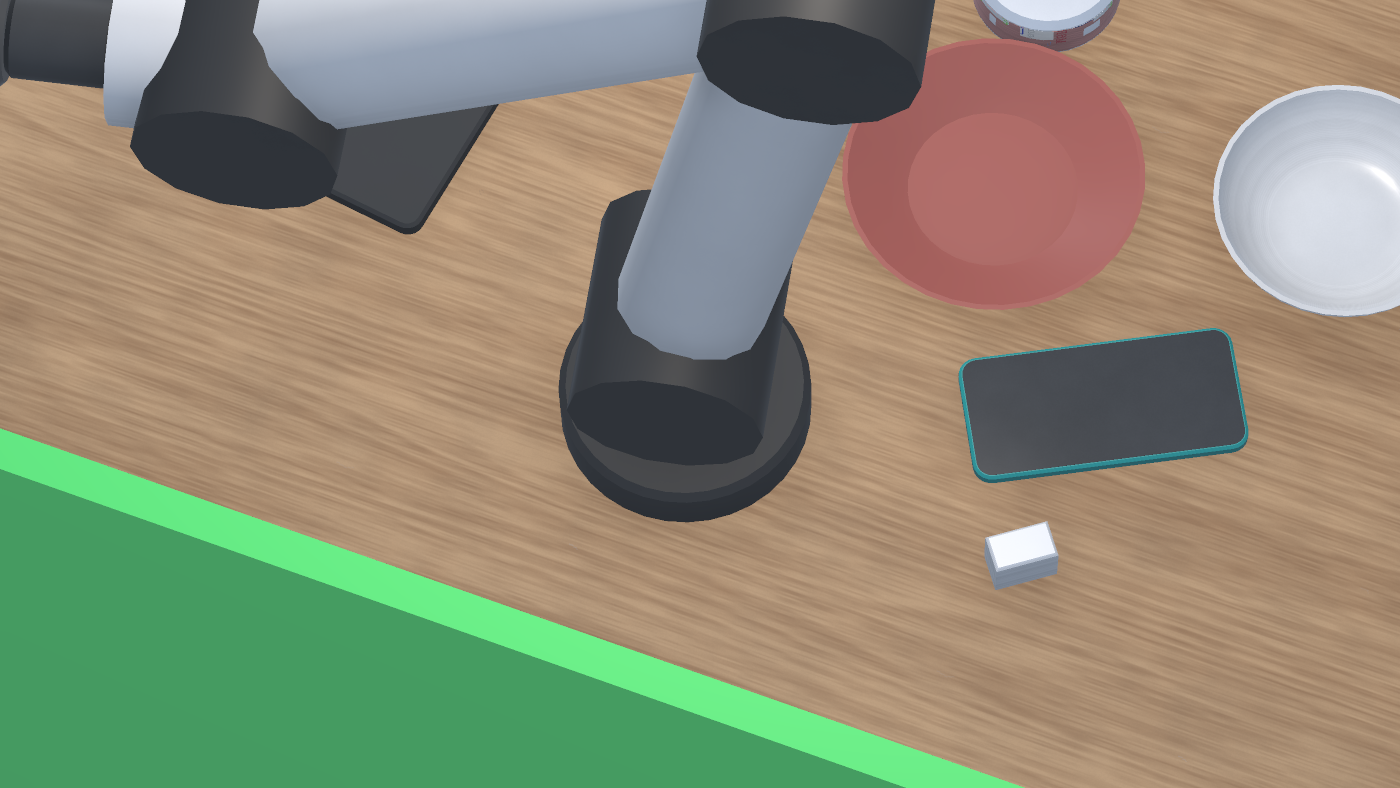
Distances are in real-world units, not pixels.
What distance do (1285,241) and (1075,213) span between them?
4.63 inches

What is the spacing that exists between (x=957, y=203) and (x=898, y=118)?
59mm

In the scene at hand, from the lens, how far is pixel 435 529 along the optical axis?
328.4 cm

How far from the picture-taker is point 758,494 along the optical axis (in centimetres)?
327.6

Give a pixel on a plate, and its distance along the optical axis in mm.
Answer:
[997, 177], 3361 mm

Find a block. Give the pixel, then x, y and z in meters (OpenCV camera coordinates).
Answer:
(1021, 555), at (0.173, 0.087, 3.239)

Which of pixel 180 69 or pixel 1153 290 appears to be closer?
pixel 180 69

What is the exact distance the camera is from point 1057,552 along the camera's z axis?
324.1cm

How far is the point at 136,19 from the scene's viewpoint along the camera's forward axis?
2988mm

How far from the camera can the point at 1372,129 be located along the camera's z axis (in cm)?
335.5

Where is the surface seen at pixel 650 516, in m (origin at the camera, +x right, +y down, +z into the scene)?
(-0.027, 0.067, 3.278)

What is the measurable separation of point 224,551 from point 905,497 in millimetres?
494

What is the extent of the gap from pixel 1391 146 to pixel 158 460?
70.7 cm

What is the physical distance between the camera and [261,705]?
10.233ft

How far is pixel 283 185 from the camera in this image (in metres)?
3.018

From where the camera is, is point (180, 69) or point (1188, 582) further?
point (1188, 582)

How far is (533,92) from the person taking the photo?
114.57 inches

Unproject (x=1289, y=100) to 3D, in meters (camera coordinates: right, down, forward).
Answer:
(0.328, -0.163, 3.344)
